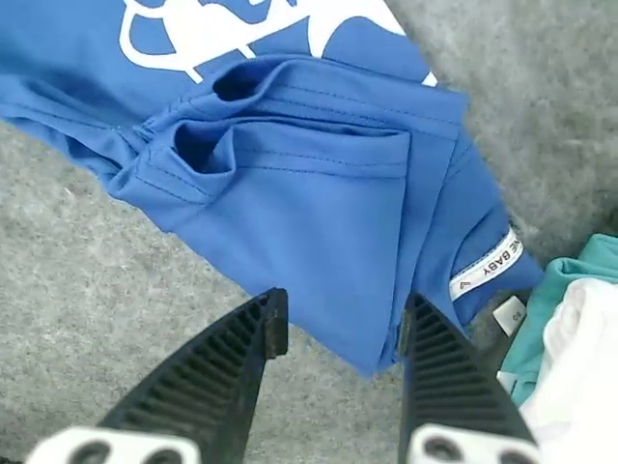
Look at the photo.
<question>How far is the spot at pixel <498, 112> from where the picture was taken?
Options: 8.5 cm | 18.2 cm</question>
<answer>18.2 cm</answer>
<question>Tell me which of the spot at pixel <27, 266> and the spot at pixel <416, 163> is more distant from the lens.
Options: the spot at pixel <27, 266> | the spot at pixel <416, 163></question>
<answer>the spot at pixel <27, 266></answer>
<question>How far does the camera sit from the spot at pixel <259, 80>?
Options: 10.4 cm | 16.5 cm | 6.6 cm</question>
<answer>16.5 cm</answer>
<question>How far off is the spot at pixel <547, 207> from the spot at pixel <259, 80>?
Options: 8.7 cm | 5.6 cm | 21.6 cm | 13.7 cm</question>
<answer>13.7 cm</answer>
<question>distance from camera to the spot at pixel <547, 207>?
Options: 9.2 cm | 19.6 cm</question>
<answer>19.6 cm</answer>
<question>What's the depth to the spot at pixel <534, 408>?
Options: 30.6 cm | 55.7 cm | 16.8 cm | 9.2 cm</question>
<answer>16.8 cm</answer>
